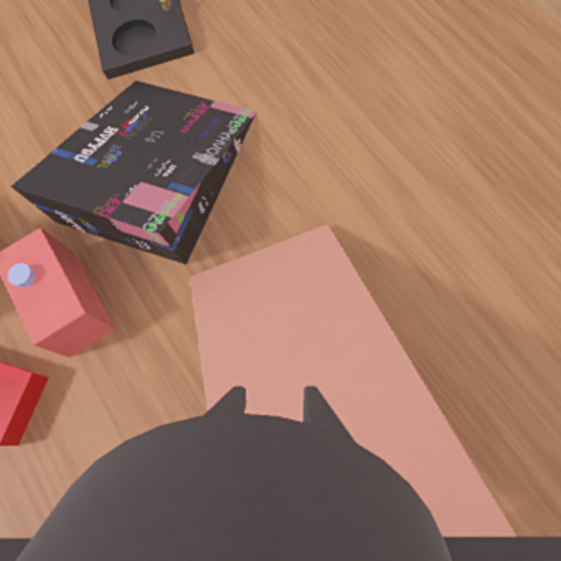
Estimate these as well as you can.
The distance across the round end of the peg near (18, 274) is 0.014 m.
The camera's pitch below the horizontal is 69°.
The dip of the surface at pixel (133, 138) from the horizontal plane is 21°.
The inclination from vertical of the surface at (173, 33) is 90°.
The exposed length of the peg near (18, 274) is 0.006 m.
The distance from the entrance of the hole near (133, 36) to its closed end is 0.007 m.
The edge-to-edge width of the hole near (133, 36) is 0.038 m.
